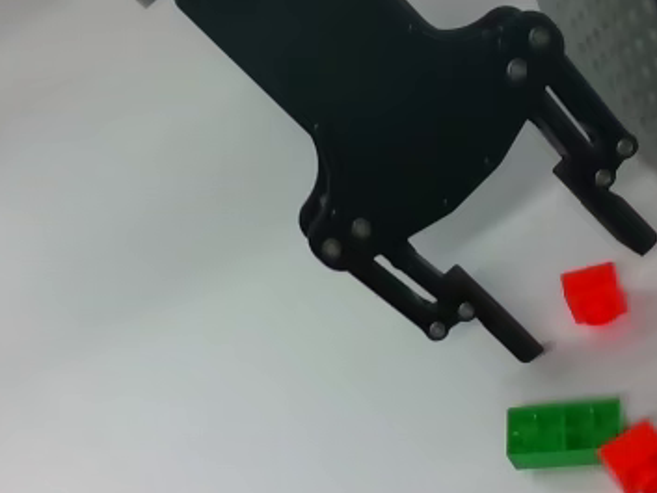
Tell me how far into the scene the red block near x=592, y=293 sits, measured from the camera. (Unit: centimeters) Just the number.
33
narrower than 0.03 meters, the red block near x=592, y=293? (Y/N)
Y.
